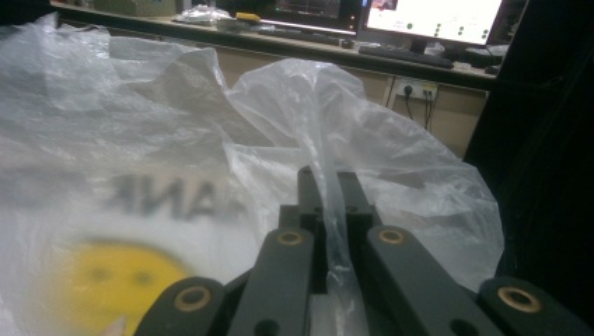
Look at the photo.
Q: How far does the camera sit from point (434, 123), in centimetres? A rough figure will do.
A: Estimated at 151 cm.
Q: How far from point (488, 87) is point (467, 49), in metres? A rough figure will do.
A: ~0.67 m
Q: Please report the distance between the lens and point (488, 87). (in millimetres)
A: 1046 mm, roughly.
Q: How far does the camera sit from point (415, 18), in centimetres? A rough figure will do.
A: I'd say 155 cm.
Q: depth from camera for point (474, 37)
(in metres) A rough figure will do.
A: I'd estimate 1.47 m.
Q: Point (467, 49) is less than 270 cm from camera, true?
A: yep
